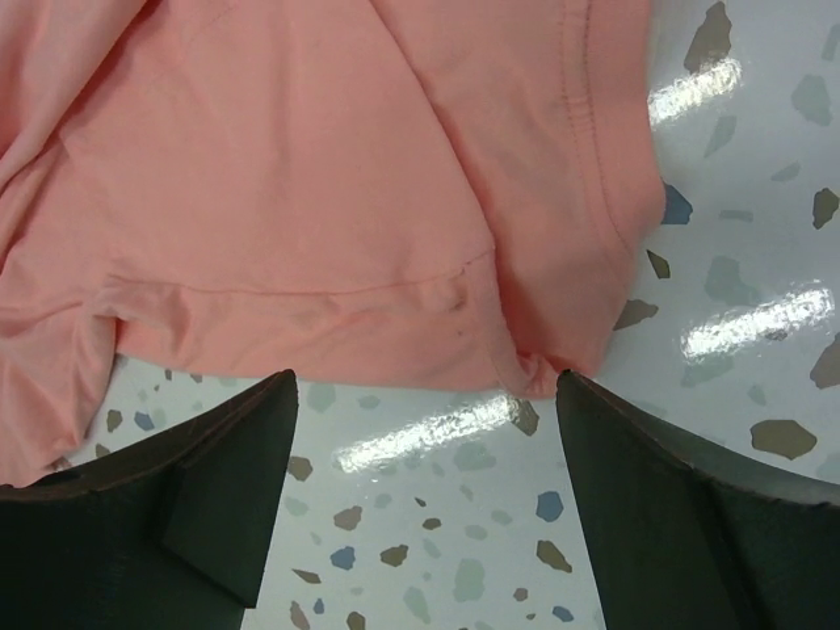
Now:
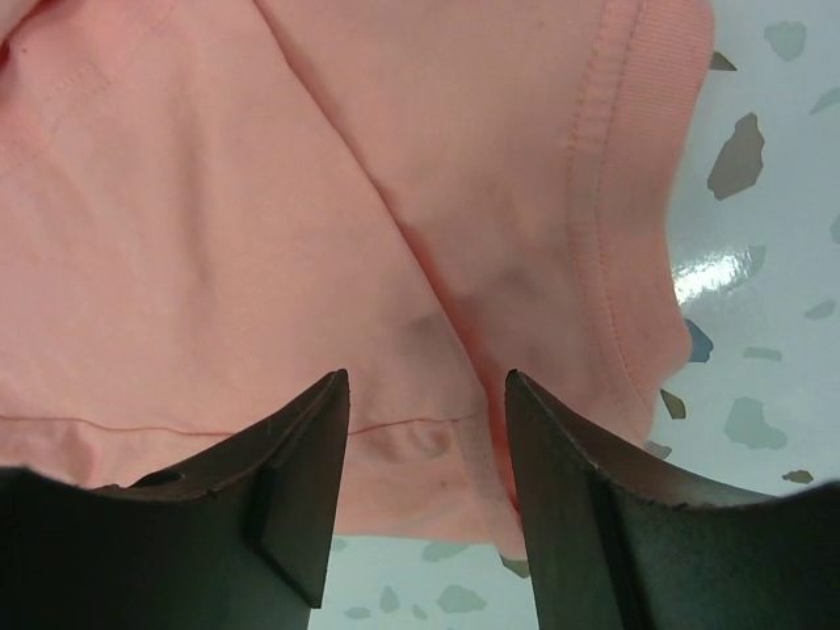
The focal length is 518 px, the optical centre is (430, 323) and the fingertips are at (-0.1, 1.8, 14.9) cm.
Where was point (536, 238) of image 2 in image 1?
[540, 113]
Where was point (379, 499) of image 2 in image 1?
[408, 351]
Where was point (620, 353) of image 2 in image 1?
[607, 210]
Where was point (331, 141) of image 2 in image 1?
[385, 39]
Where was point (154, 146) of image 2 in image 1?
[256, 53]
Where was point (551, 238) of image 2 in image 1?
[552, 112]
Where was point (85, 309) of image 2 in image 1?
[195, 189]
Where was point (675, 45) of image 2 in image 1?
out of view
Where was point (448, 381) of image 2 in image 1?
[466, 239]
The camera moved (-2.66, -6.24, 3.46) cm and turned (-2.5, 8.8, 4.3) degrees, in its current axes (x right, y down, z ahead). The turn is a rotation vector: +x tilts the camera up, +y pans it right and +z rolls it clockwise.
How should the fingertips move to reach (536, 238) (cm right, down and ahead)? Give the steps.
Match in image 1: (540, 113)
Lens distortion: small
Without the rotation = (540, 113) rotated by (2.5, -8.8, -4.3) degrees = (443, 86)
Shift in y = 86 − 238 = -152 px
Pixels from centre = 86 − 323 = -237 px
Depth = (focal length × move down − pixels from centre × move ahead) / shift = (518 × (-6.24) − (-237) × 3.46) / (-152) = (-3232.32 − (-820.02)) / (-152) = -2412.3 / (-152) = 15.9 cm
Right of the camera = (x − centre x) × depth / focal length = (536 − 430) × 15.9 / 518 = 3.3 cm
Down from the camera = (y − centre y) × depth / focal length = (238 − 323) × 15.9 / 518 = -2.6 cm
From the fingertips = (right, down, depth) − fingertips = (3.3, -2.6, 15.9) − (-0.1, 1.8, 14.9) = (3.4, -4.4, 1.0) cm
Between the fingers? no
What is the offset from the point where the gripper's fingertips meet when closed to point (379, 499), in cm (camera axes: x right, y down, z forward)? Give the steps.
Match in image 1: (408, 351)
Lens distortion: small
Without the rotation = (408, 351) rotated by (2.5, -8.8, -4.3) degrees = (329, 333)
Shift in y = 333 − 499 = -166 px
Pixels from centre = 333 − 323 = 10 px
Depth = (focal length × move down − pixels from centre × move ahead) / shift = (518 × (-6.24) − 10 × 3.46) / (-166) = (-3232.32 − 34.6) / (-166) = -3266.92 / (-166) = 19.7 cm
Right of the camera = (x − centre x) × depth / focal length = (379 − 430) × 19.7 / 518 = -1.9 cm
Down from the camera = (y − centre y) × depth / focal length = (499 − 323) × 19.7 / 518 = 6.7 cm
From the fingertips = (right, down, depth) − fingertips = (-1.9, 6.7, 19.7) − (-0.1, 1.8, 14.9) = (-1.8, 4.9, 4.8) cm
Between the fingers? no
